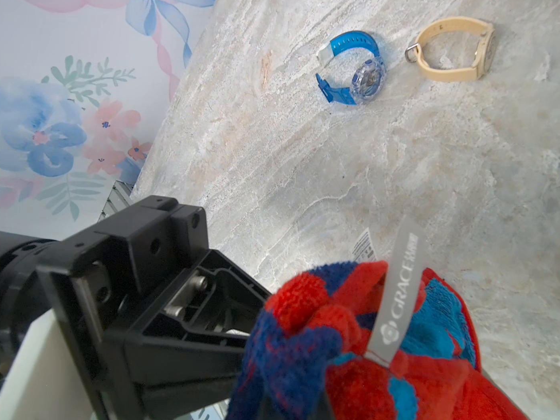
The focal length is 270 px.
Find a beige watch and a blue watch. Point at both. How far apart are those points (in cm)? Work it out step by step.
Beige watch: pixel (460, 23), depth ≈ 25.2 cm
Blue watch: pixel (369, 75), depth ≈ 27.4 cm
Offset in the image plane ≈ 8.6 cm
Depth offset = 27.4 - 25.2 = 2.2 cm
Total distance = √(offset in the image plane² + depth offset²) = √(8.6² + 2.2²) = 8.9 cm
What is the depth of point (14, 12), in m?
0.379
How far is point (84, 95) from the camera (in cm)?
47.6
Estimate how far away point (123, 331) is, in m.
0.102
